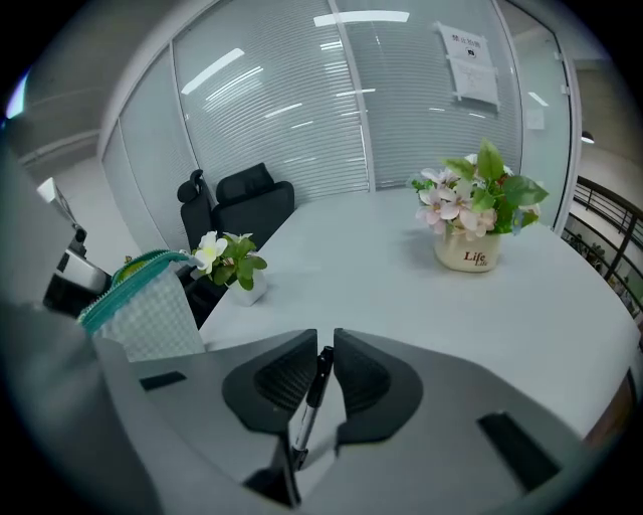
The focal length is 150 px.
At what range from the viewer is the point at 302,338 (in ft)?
0.31

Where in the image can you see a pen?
[309, 403]

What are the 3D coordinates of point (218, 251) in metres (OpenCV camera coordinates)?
(-0.156, -0.007, 0.197)

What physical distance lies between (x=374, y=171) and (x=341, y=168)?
0.578ft

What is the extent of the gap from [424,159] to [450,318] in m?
0.85

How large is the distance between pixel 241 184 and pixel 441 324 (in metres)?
0.99

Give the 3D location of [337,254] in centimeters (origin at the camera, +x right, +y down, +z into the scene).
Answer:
(2.9, -0.5, 35.5)

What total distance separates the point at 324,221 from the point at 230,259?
1.259 ft

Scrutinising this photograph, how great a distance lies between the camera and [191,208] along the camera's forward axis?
78.2 cm

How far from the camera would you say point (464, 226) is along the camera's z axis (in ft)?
0.54

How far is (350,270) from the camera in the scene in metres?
0.30

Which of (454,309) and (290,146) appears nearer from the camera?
(454,309)

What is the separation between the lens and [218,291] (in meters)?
0.78

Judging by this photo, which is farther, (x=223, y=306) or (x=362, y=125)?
(x=362, y=125)

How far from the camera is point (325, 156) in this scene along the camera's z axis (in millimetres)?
712

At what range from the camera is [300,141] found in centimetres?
67.8

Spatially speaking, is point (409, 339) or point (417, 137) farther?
point (417, 137)

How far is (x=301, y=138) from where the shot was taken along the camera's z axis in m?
0.67
